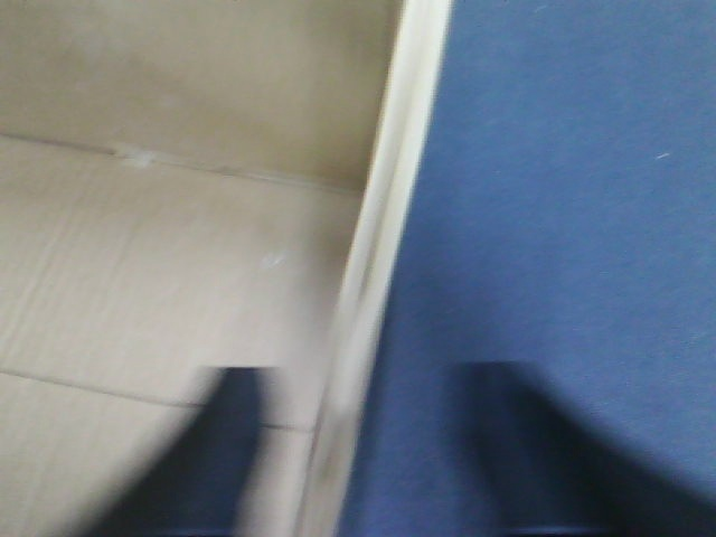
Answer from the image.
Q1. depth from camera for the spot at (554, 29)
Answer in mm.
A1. The depth is 399 millimeters.

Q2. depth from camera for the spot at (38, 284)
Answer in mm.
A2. The depth is 321 millimeters.

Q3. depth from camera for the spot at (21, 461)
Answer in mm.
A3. The depth is 282 millimeters.

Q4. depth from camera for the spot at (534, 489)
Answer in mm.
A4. The depth is 80 millimeters.

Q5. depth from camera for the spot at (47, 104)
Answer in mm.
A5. The depth is 307 millimeters.

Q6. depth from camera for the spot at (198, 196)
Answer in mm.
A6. The depth is 335 millimeters.

